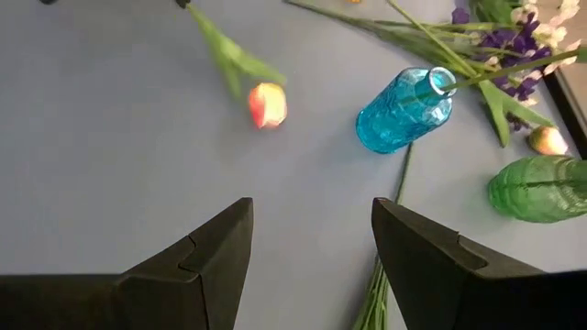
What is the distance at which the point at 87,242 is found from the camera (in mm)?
252

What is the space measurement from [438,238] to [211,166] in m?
0.252

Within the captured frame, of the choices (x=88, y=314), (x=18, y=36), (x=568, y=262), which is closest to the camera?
(x=88, y=314)

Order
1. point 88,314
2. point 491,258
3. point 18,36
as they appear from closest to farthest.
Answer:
point 88,314 < point 491,258 < point 18,36

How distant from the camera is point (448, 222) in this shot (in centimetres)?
33.9

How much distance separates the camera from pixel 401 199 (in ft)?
1.088

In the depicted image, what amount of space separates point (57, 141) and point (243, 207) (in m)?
0.266

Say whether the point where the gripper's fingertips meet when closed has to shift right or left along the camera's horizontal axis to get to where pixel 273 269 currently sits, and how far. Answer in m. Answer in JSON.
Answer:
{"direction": "left", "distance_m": 0.028}

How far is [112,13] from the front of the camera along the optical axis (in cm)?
31.7

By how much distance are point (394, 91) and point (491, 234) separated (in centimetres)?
21.7

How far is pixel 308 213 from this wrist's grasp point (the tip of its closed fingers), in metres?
0.198

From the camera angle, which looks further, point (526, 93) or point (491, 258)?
point (526, 93)

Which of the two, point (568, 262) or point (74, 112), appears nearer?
point (74, 112)

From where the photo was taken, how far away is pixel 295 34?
36.6 cm

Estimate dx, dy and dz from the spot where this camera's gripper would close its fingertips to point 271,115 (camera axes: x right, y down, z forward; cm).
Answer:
(-3.1, -6.5, 17.9)

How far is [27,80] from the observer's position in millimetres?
278

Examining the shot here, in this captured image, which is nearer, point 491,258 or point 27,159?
point 491,258

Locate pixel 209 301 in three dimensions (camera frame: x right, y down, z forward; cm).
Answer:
(-1.8, 3.0, 6.5)

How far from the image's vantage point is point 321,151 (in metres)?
0.328

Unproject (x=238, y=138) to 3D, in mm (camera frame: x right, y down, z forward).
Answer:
(-56, -25, 310)

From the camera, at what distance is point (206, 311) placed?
6.3 centimetres

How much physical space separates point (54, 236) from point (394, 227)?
284 millimetres

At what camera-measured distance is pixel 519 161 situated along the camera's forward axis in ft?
1.091

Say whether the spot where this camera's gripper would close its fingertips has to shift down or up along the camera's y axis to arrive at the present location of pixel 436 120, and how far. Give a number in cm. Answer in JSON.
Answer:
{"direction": "up", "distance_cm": 5.7}

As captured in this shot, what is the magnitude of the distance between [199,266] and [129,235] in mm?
239

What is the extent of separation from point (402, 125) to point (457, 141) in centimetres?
14.2

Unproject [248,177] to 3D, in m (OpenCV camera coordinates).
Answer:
(-0.045, 0.014, 0.301)
